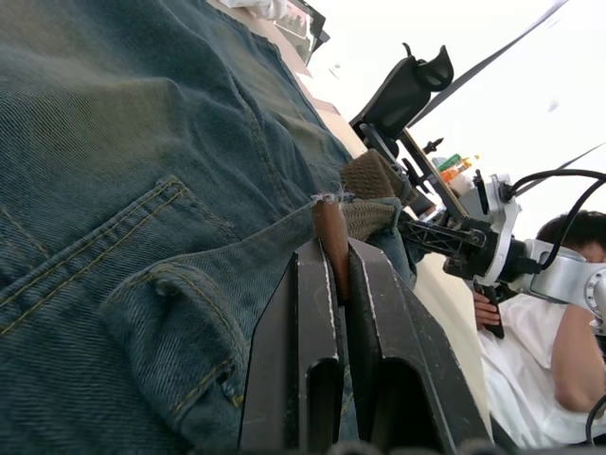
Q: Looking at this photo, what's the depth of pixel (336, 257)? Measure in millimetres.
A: 86
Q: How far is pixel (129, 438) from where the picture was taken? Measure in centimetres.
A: 9.9
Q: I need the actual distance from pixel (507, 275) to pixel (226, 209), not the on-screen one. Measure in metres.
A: 0.285
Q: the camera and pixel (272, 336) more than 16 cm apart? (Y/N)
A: N
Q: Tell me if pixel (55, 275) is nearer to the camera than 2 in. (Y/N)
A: N
